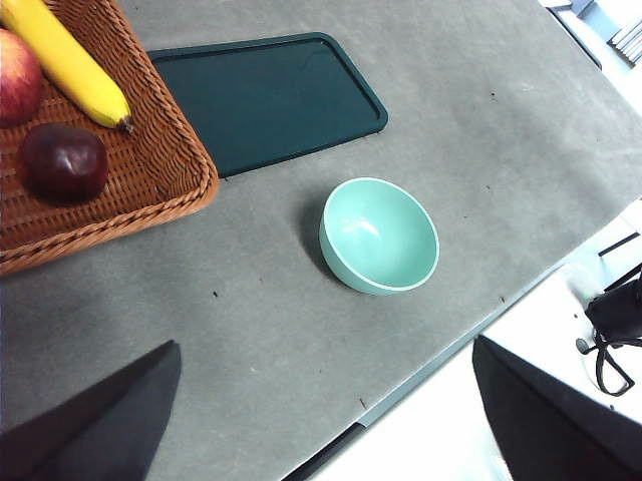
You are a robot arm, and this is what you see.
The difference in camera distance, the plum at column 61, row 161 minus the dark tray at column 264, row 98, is -19.7 cm.
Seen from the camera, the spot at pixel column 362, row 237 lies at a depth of 48.4 cm.
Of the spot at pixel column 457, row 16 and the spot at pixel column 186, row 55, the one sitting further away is the spot at pixel column 457, row 16.
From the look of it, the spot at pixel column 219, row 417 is 34.9 cm from the camera.
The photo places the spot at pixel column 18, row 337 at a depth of 32.2 cm.
